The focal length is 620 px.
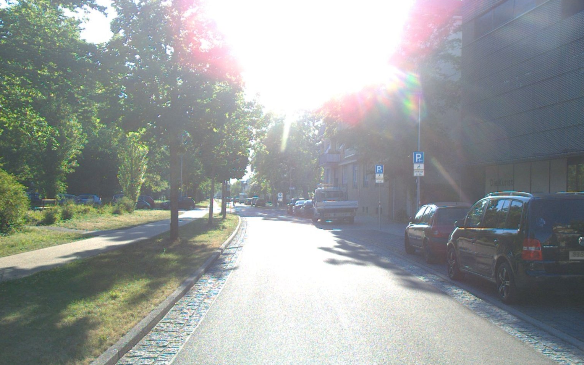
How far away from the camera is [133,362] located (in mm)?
6341

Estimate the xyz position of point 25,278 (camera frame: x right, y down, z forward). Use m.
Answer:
(-5.14, 1.76, 11.93)

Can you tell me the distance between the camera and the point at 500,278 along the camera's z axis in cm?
902

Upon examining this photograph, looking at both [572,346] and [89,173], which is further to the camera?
[89,173]

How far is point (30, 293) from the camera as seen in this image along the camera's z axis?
10058 mm

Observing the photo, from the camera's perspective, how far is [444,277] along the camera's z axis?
12.9 meters

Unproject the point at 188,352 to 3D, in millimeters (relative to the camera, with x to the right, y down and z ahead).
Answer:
(-1162, 1829, 6929)

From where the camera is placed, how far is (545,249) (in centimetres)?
873

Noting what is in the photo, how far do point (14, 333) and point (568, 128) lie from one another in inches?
938

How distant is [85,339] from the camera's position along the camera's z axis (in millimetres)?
7231

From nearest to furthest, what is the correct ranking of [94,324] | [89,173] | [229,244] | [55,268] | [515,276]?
[94,324], [515,276], [55,268], [229,244], [89,173]

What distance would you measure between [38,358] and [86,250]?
11361 millimetres

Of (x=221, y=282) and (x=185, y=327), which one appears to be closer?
(x=185, y=327)

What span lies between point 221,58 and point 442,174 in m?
29.6

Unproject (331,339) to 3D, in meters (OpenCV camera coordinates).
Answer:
(0.48, 1.80, 7.37)

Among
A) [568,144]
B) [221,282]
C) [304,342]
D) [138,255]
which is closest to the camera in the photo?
[304,342]

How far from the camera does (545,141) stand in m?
27.2

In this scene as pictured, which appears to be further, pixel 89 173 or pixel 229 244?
pixel 89 173

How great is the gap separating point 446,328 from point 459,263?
4.15 metres

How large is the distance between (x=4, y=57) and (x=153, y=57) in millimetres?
3730

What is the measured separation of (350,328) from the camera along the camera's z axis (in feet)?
26.0

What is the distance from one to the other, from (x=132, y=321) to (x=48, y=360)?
1.86m

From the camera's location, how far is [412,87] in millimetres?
36354
